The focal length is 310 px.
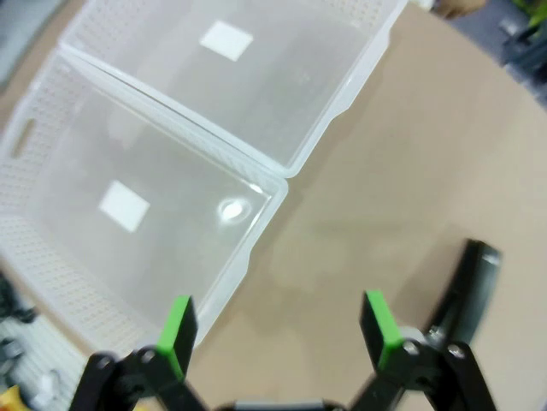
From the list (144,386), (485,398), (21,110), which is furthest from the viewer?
(21,110)

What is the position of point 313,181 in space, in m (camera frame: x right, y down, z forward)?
(0.036, -0.028, 0.292)

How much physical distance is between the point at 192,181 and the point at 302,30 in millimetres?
198

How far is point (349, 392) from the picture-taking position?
28.4 centimetres

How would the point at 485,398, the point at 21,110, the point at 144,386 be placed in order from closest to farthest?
the point at 485,398, the point at 144,386, the point at 21,110

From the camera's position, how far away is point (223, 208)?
0.293 metres

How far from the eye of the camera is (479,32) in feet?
3.450

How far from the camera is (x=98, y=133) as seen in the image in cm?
30.4

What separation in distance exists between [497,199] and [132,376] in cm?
35.5

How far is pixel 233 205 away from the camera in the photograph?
0.960 feet

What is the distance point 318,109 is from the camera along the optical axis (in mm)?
290

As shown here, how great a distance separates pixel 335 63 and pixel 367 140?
8.7 cm

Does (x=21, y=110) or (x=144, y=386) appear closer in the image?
(x=144, y=386)

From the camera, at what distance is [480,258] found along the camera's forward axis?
0.245 metres

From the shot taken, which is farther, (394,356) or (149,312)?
(149,312)

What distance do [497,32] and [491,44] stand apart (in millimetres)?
121

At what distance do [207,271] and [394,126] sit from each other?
0.234m

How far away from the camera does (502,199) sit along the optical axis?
27.8 cm

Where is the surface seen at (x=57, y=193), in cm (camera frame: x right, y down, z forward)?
(-25.9, -2.1, 30.6)

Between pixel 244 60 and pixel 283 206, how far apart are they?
157 millimetres

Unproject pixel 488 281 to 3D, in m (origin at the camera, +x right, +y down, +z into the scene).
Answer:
(0.199, 0.066, 0.237)

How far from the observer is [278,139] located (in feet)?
0.953

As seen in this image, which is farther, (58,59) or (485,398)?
(58,59)
